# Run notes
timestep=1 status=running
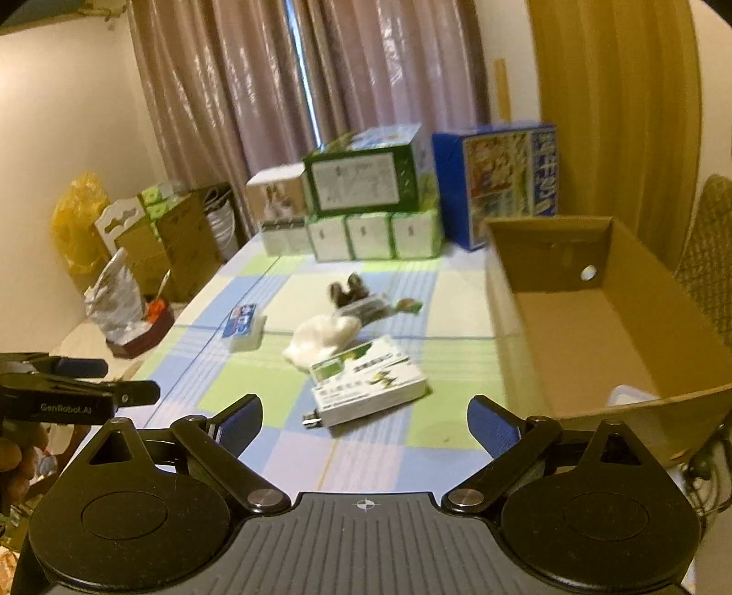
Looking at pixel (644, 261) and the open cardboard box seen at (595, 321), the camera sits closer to pixel (644, 261).
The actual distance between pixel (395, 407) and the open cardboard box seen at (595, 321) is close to 12.7 inches.
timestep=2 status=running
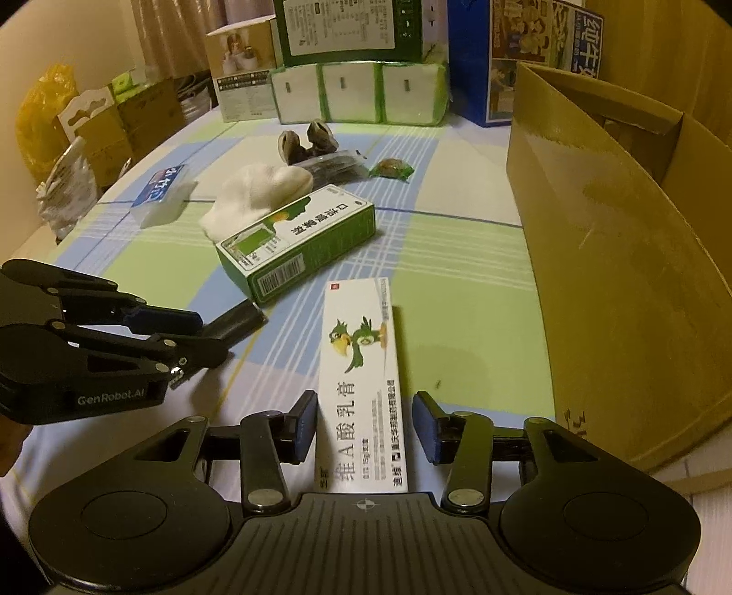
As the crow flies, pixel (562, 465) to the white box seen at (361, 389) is 3.5 inches.
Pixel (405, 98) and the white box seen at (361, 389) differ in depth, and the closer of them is the white box seen at (361, 389).
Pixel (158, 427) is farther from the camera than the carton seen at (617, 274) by 2.7 inches.
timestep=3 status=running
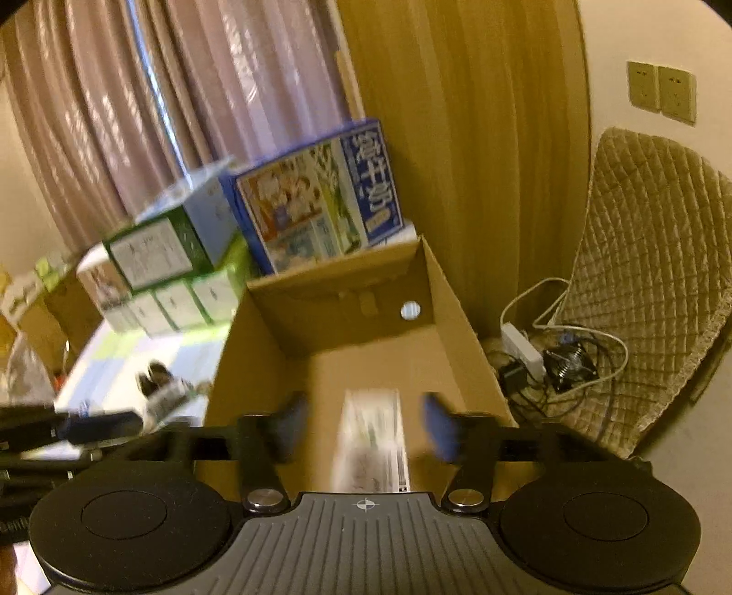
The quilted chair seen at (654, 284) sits 16.9 inches from the camera.
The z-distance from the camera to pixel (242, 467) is 2.7 inches.
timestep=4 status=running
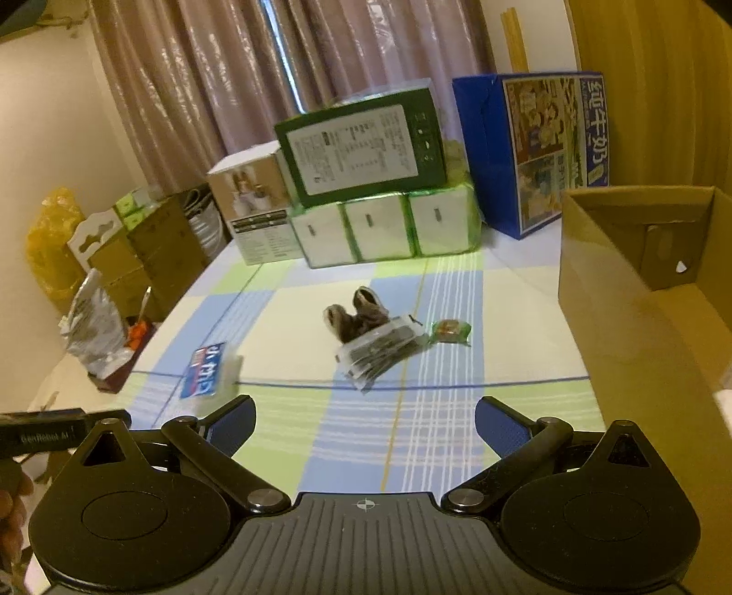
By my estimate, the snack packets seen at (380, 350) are 12.7 inches from the camera.
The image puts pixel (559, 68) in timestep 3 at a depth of 19.0 inches.
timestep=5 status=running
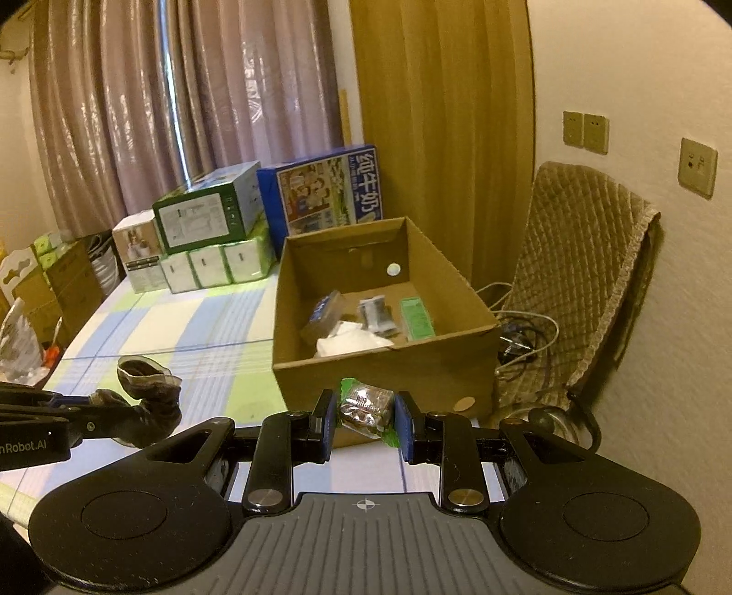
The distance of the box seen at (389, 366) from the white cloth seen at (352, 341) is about 5.2 inches.
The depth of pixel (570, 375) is 27.8 inches.
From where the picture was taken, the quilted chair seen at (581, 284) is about 26.2 inches away.
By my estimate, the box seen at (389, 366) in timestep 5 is 12.0 inches from the camera.
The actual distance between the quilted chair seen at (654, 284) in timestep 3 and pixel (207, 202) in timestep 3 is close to 30.4 inches.
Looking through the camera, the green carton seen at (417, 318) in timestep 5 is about 17.8 inches away.
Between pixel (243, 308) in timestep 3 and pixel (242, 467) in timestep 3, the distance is 12.3 inches.
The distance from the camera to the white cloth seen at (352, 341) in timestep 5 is 17.0 inches.
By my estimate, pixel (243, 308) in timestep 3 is 14.2 inches from the camera.
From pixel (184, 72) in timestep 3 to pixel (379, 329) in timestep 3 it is 57.3 inches.
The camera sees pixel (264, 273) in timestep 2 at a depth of 8.6 inches.
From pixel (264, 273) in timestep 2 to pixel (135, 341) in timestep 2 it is 4.0 inches.
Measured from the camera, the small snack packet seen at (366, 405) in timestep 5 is 5.0 inches away.
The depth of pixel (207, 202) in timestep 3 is 19.8 inches.
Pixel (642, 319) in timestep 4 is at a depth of 5.9 inches.
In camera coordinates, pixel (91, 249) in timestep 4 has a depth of 42.8 inches.
